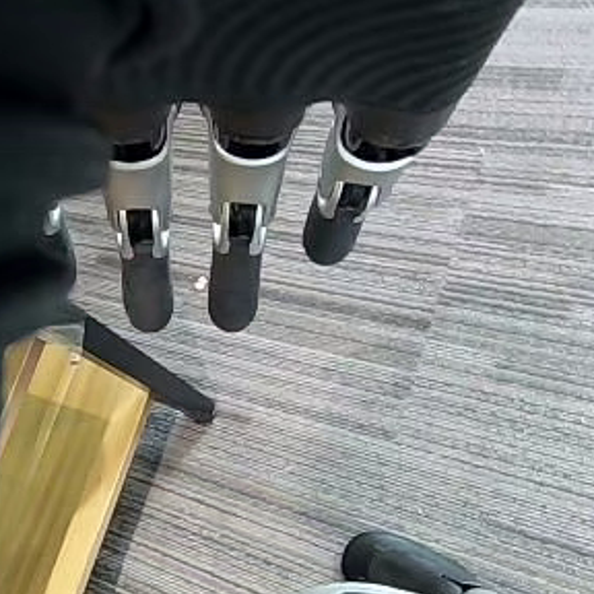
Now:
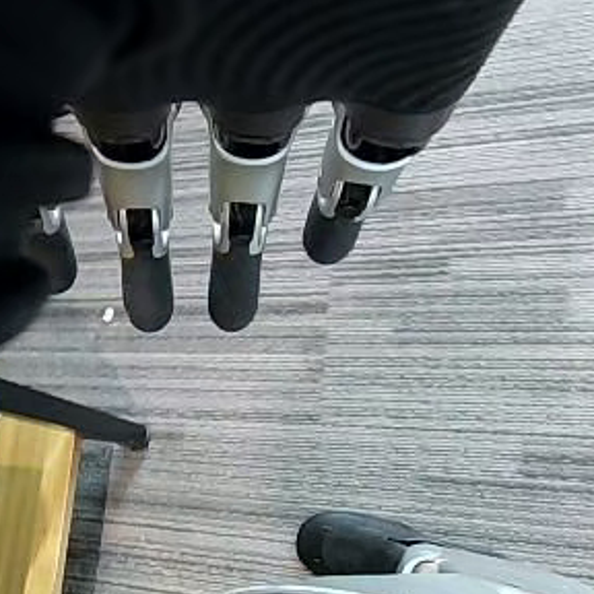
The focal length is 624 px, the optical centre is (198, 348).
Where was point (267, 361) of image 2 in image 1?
[352, 366]
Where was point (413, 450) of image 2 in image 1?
[487, 492]
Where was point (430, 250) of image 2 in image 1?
[553, 291]
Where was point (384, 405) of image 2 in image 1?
[467, 438]
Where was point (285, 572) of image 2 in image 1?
[324, 580]
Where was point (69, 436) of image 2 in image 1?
[142, 393]
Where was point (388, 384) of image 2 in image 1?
[476, 419]
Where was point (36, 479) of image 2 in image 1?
[100, 428]
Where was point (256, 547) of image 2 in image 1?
[300, 548]
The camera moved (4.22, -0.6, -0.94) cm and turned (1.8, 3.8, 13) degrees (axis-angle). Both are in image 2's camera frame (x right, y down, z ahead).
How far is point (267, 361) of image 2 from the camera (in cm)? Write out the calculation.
In image 1: (352, 366)
Lens distortion: small
Corrected for the turn = (352, 366) rotated by (-1.8, -3.8, -13) degrees = (311, 355)
Shift in x = 311 - 267 = 44 px
Pixels from centre = 311 - 198 = 113 px
Depth = (focal length · move right - pixels from centre · move ahead) / shift = (624 · 4.22 - 113 · (-0.94)) / 44 = (2633.28 - (-106.22)) / 44 = 2739.5 / 44 = 62.3 cm
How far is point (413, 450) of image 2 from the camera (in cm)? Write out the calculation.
In image 1: (487, 492)
Lens distortion: small
Corrected for the turn = (487, 492) rotated by (-1.8, -3.8, -13) degrees = (466, 445)
Shift in x = 466 - 413 = 53 px
Pixels from centre = 466 - 198 = 268 px
Depth = (focal length · move right - pixels from centre · move ahead) / shift = (624 · 4.22 - 268 · (-0.94)) / 53 = (2633.28 - (-251.92)) / 53 = 2885.2 / 53 = 54.4 cm
